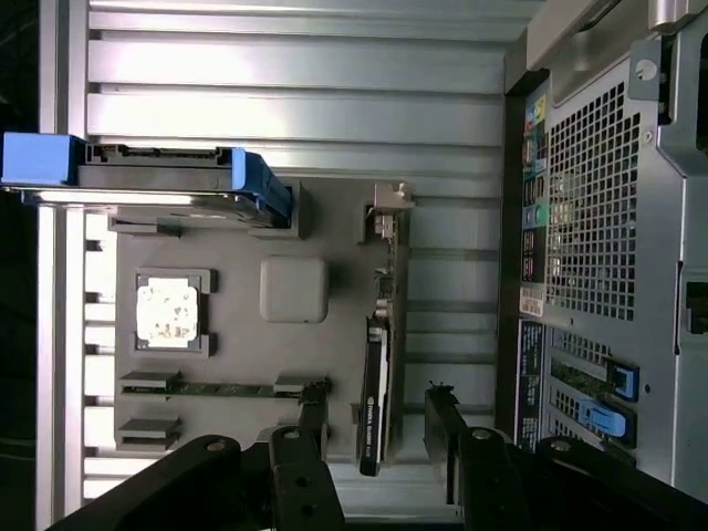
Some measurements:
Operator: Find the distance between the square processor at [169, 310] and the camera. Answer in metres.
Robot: 0.31 m
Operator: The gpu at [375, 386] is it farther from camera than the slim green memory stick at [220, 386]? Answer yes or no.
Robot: No
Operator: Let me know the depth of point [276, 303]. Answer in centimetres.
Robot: 19 cm
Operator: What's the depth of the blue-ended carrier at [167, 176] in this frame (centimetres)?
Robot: 18 cm
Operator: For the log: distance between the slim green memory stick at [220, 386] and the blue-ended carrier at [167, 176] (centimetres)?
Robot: 19 cm
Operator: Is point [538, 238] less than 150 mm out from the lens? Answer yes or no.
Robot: No
